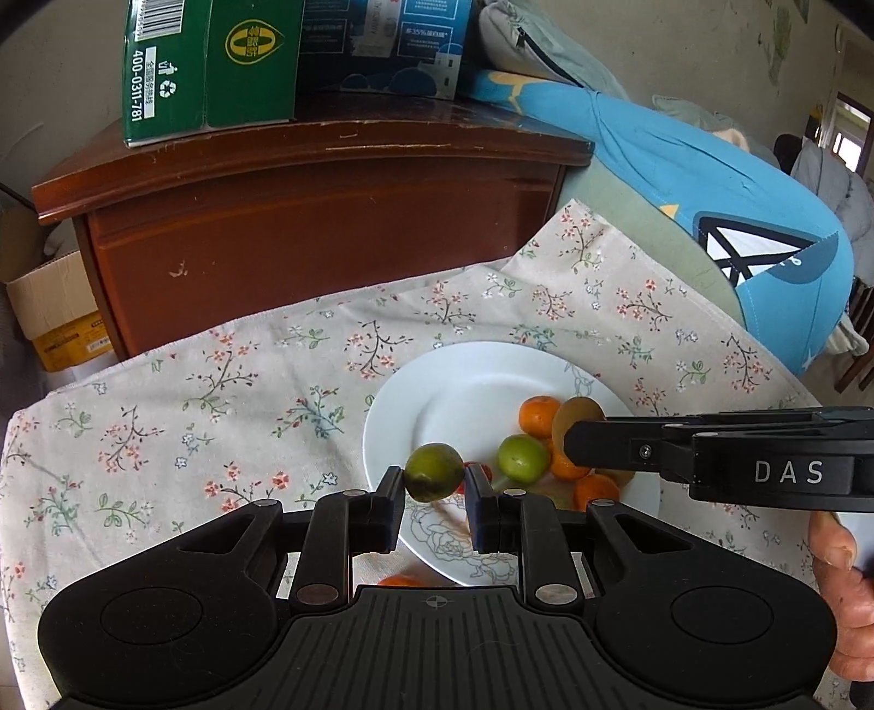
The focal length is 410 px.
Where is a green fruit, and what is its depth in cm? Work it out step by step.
Position in the image: (433, 471)
Edges: (429, 443), (439, 500)
Span in the image = √((439 - 429)² + (500 - 443)²) = 58 px
Actual span ≈ 2.2 cm
Depth = focal length × actual span / span in the image = 410 × 2.2 / 58 = 15.6 cm
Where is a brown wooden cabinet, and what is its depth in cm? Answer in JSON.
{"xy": [327, 218], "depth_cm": 29.2}
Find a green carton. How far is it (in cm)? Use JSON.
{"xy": [207, 65], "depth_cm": 15.8}
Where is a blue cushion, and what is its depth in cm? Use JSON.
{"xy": [710, 207], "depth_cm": 28.1}
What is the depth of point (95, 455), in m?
0.205
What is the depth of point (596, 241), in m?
0.387
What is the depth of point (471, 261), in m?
0.413
